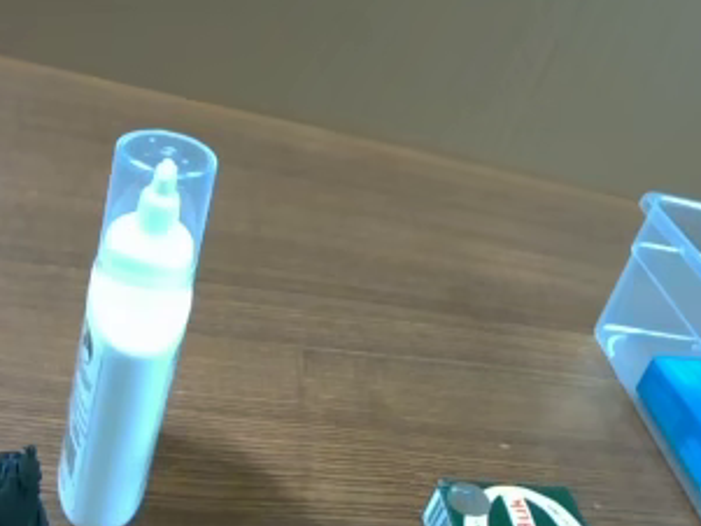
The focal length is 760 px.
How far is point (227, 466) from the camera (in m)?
0.307
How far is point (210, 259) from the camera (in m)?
0.424
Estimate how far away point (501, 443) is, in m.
0.372
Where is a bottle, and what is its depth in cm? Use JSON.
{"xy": [138, 306], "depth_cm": 21.8}
